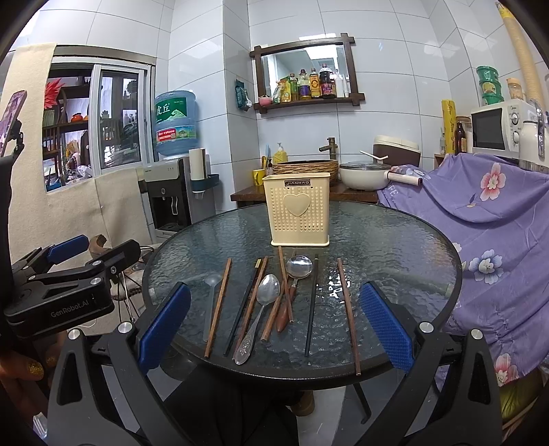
**Question:** Judging by depth only, is the surface at (417, 172) nearer to the viewer than the surface at (129, 221)? (Y/N)
**Answer:** Y.

**Question:** Where in the image do you see a metal spoon, and how far from the camera (in meters)?
**Answer:** (261, 309), 0.282 metres

**Question:** Give a pixel on a wooden-handled ladle spoon, and its distance along the optical axis in meters.
**Answer:** (299, 268), 0.354 metres

**Question:** Locate the cream perforated utensil holder and estimate the distance from the camera (meters).
**Answer:** (298, 210), 0.448 metres

